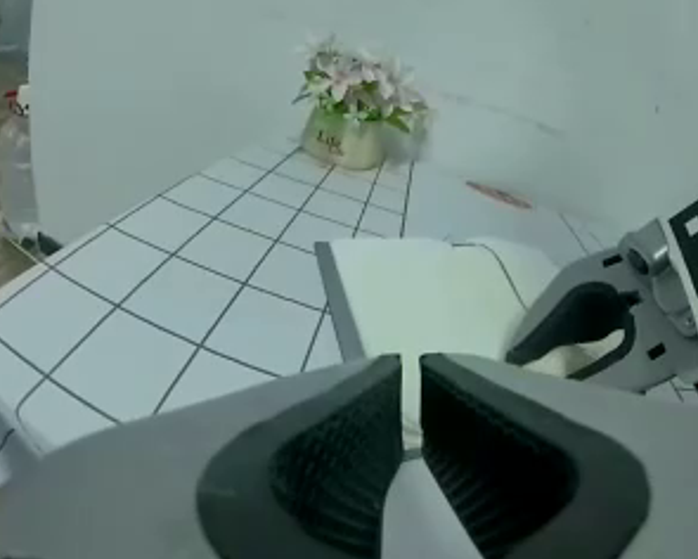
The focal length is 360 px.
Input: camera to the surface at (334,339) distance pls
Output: About 27.5 centimetres.
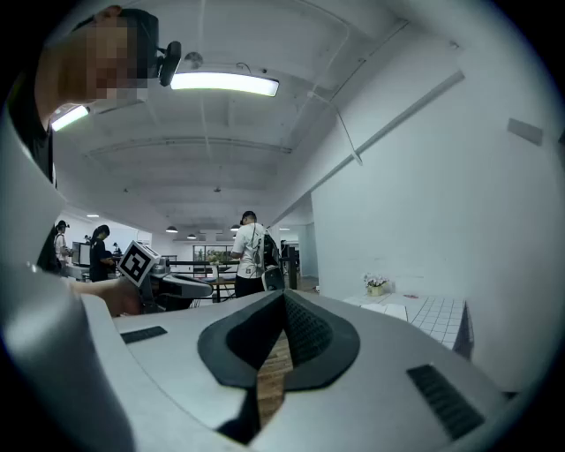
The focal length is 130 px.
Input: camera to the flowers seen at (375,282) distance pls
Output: About 87.8 centimetres.
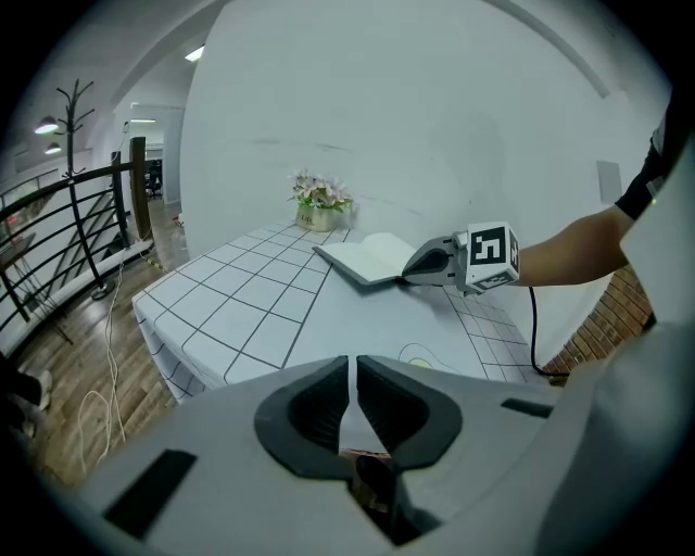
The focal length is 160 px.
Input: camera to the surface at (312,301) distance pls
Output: About 25.7 centimetres.
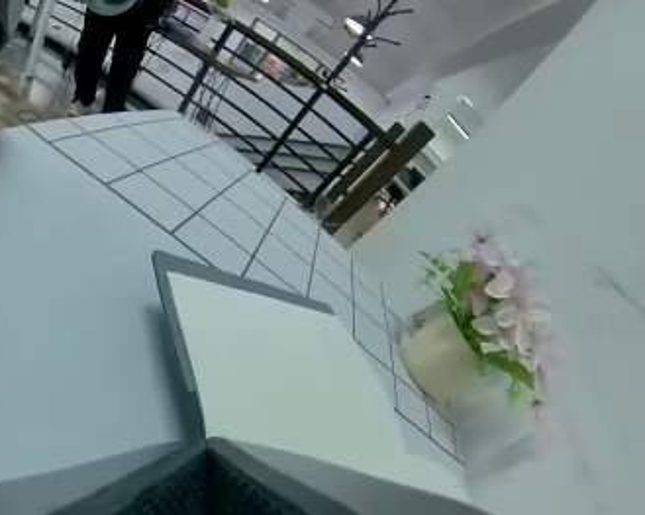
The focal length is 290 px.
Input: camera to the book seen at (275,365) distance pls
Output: About 15.8 centimetres.
